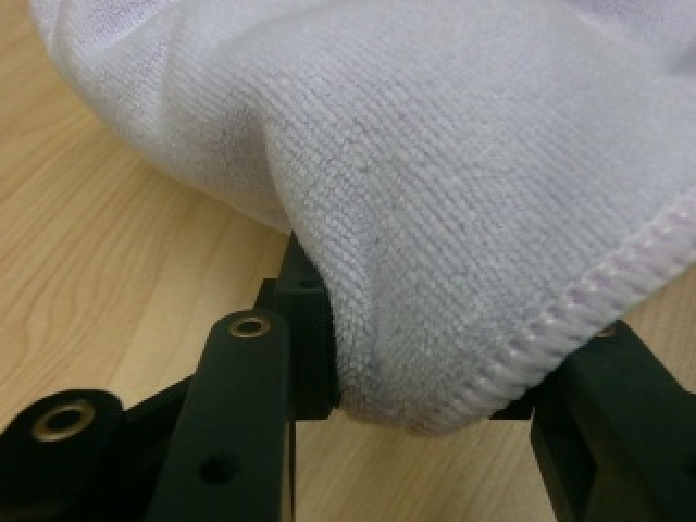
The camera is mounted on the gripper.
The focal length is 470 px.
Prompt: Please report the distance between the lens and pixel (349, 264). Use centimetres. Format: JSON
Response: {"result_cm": 8.0}

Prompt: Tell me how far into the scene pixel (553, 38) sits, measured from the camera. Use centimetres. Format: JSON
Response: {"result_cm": 7.6}

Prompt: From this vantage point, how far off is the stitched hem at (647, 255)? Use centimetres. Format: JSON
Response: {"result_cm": 6.3}

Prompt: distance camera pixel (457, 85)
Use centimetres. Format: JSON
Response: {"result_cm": 7.4}

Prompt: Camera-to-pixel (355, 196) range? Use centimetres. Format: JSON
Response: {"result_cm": 7.9}

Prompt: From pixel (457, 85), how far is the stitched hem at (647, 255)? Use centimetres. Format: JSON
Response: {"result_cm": 3.7}

